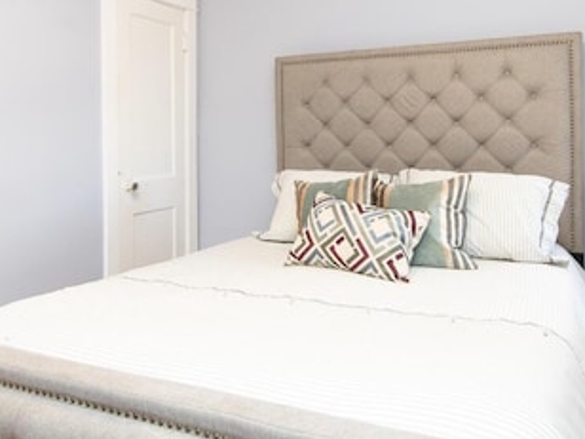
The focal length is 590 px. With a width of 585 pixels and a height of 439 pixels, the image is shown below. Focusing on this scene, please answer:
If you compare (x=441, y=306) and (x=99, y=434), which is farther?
(x=441, y=306)

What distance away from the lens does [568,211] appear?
2733mm

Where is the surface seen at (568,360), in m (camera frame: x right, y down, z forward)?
(0.64, 0.32, 1.39)

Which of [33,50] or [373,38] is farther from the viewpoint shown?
[373,38]

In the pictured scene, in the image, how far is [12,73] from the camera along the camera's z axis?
2533 mm

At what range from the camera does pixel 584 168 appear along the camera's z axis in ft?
9.00

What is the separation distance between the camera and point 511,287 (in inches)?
75.6

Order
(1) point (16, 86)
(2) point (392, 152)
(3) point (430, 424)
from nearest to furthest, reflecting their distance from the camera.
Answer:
(3) point (430, 424)
(1) point (16, 86)
(2) point (392, 152)

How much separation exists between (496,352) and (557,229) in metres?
1.41

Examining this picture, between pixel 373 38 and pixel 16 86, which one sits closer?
pixel 16 86

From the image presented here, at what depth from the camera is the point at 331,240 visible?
2.16 metres

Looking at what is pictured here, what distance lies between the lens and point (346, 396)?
1119 mm

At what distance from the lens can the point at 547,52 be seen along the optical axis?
2655mm

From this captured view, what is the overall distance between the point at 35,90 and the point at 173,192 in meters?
1.09

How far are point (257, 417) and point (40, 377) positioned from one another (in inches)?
18.8

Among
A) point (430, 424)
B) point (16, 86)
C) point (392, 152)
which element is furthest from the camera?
point (392, 152)

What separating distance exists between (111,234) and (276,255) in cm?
109

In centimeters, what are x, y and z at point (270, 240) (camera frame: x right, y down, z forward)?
(-10, 9, 278)

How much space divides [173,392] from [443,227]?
1411 mm

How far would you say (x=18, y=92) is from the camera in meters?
2.56

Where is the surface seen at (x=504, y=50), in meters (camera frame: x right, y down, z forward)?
(1.01, -0.81, 2.74)

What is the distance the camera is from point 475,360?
4.17ft

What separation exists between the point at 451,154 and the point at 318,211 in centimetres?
101
